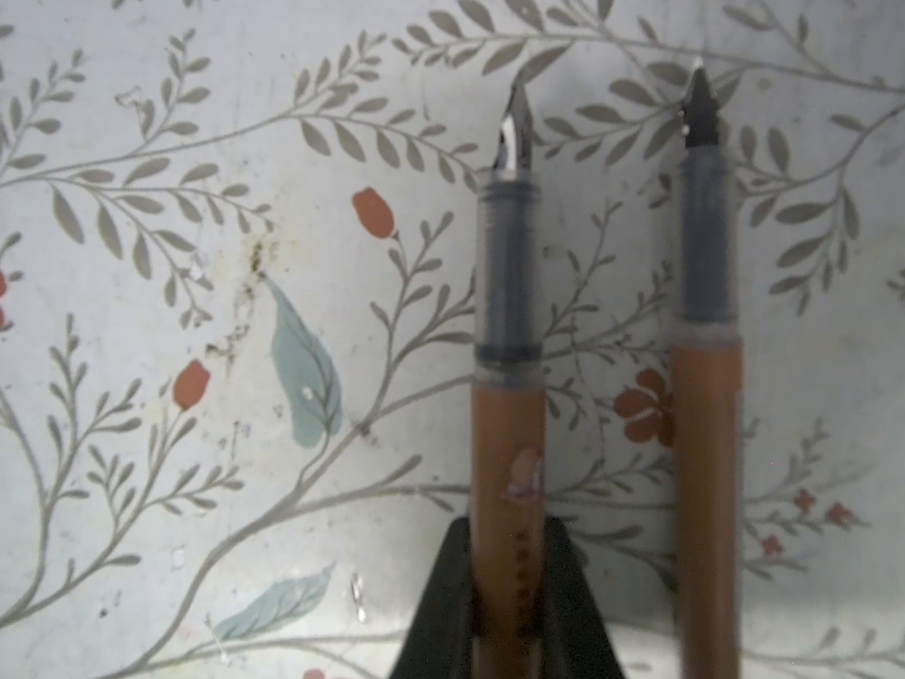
Query: Along the hand's own axes, what displacement gets it to the gold-brown pen located at x=708, y=364? A rough figure will do.
Result: Right by 3cm, then up by 4cm, then forward by 0cm.
